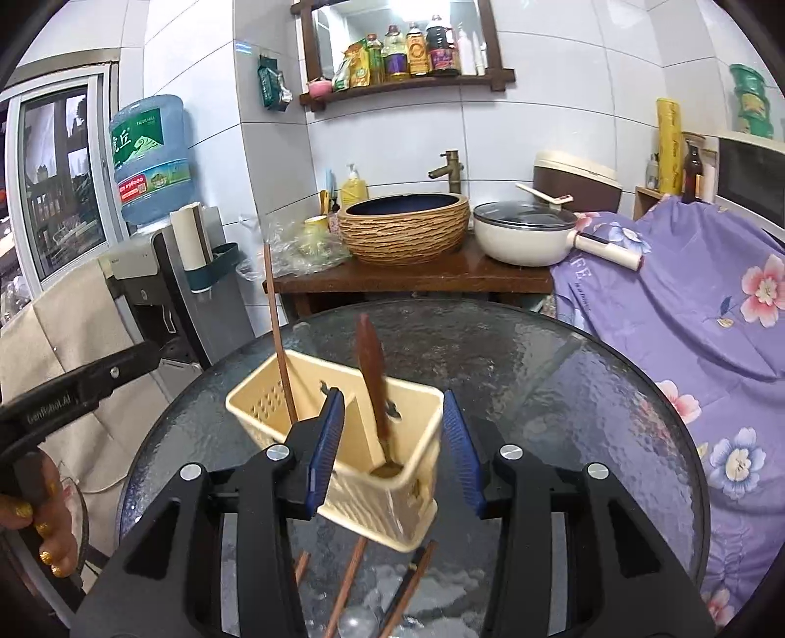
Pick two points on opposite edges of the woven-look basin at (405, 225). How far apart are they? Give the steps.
Real size ≈ 35.1 cm
Edges: (338, 234), (467, 224)
Size in the image = √((467 − 338)² + (234 − 224)²) = 129 px
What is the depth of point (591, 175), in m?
0.67
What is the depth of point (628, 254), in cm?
50.3
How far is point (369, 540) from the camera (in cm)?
22.3
